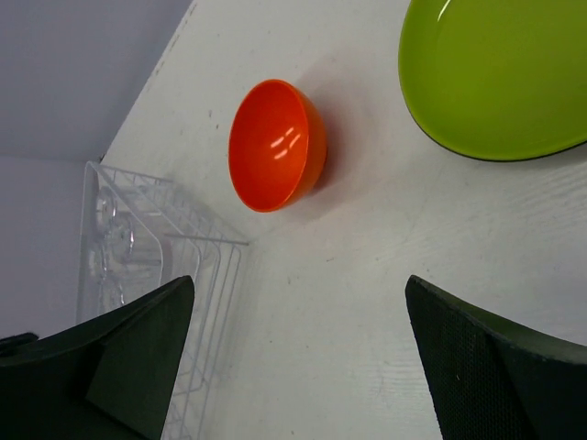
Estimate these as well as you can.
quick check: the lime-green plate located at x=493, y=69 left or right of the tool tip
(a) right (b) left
a
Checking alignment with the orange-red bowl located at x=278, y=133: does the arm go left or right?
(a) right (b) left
b
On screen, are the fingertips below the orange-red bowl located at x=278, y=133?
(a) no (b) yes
b
